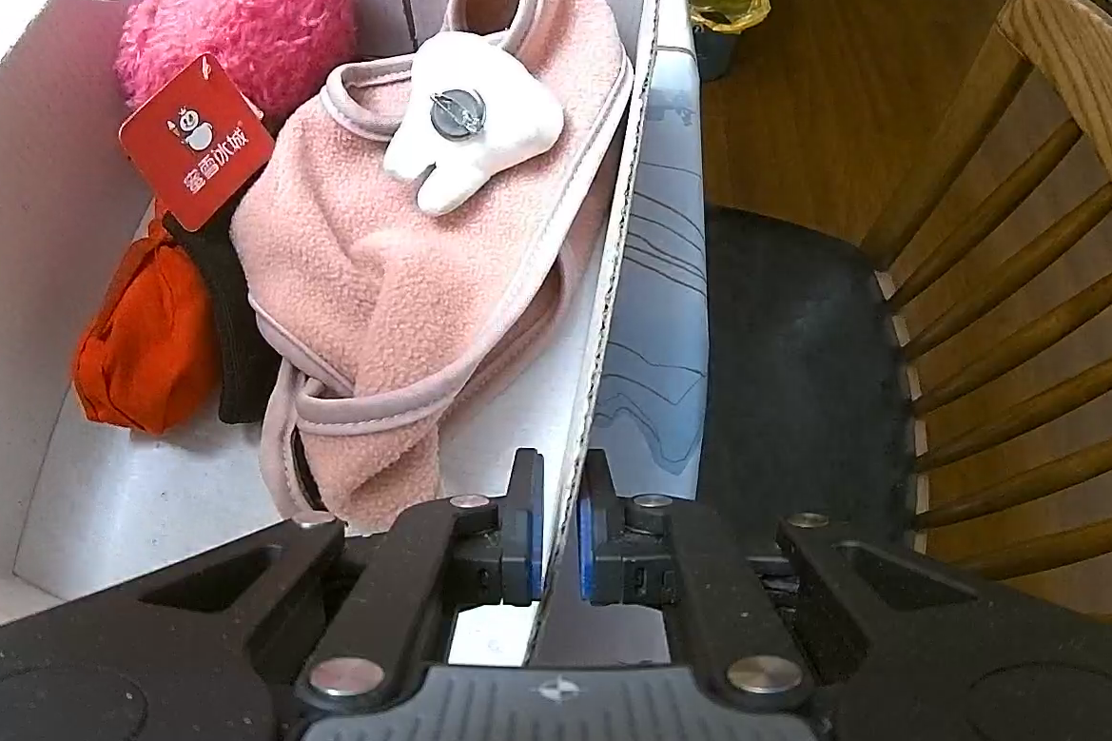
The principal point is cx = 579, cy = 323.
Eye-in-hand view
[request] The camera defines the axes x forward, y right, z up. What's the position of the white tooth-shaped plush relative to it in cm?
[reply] [21.7, -1.5, 5.8]
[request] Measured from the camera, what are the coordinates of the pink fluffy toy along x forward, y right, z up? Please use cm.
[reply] [21.2, -10.4, 10.1]
